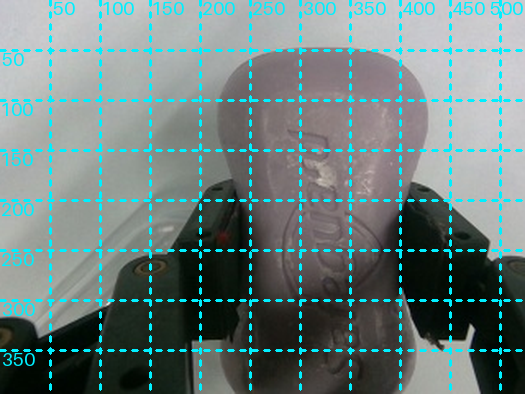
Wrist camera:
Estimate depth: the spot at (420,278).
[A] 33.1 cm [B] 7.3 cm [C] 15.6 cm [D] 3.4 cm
[B] 7.3 cm
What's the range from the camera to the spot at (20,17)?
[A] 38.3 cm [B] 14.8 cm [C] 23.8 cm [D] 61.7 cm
[B] 14.8 cm
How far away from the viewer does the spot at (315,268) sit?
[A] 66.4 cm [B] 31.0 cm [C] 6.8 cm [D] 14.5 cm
[C] 6.8 cm
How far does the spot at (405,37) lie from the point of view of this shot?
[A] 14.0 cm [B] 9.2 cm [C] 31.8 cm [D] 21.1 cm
[A] 14.0 cm
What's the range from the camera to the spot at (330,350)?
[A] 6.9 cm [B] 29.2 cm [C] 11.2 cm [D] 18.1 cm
[A] 6.9 cm
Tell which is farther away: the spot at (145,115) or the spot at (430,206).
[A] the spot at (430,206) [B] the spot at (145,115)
[B] the spot at (145,115)
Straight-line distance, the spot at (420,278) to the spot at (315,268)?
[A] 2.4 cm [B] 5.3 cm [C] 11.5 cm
[A] 2.4 cm
